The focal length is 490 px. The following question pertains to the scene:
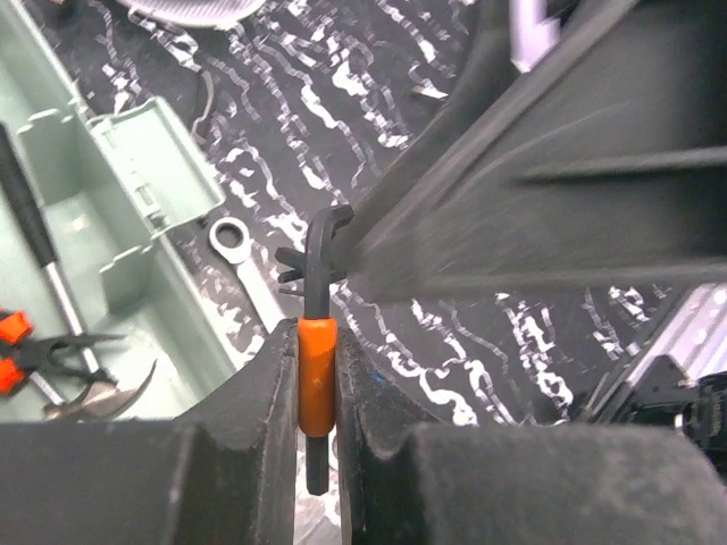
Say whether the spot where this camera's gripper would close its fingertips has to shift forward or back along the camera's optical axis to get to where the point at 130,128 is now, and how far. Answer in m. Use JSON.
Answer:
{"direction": "forward", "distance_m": 0.167}

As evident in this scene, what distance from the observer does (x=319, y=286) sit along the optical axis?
0.120 m

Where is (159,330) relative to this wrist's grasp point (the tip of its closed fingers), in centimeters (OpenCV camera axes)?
(-14.1, 2.5, 21.2)

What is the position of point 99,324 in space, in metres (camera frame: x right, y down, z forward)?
(-0.196, 0.038, 0.348)

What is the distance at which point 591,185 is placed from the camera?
0.339 feet

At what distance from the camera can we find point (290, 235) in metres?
0.442

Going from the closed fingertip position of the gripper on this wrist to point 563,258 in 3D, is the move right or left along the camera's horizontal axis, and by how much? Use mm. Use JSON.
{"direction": "right", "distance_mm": 55}

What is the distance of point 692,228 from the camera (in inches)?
4.17

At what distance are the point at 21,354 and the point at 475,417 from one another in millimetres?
370

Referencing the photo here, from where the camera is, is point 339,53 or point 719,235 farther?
point 339,53

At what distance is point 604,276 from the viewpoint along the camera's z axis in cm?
10.3

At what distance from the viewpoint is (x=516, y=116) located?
9.9 centimetres

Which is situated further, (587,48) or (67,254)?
(67,254)

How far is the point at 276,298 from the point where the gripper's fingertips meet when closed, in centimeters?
27.4

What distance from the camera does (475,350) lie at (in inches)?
18.90

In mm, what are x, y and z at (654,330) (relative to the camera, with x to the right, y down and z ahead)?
(334, 67, 587)

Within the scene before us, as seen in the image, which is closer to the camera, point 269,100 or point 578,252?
point 578,252

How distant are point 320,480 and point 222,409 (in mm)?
63

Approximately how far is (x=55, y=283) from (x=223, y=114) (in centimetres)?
21.7

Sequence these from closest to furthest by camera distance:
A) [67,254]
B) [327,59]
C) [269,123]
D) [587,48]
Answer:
[587,48] → [67,254] → [269,123] → [327,59]

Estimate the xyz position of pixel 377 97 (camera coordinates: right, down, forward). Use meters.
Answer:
(0.014, -0.190, 0.535)

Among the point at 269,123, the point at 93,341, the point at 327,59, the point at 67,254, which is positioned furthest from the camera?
the point at 327,59

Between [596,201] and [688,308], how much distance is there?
623mm

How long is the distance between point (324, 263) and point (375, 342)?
1.074 feet

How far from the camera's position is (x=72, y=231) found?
1.189 feet

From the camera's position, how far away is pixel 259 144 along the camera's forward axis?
0.459 meters

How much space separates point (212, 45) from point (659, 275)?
48.2 cm
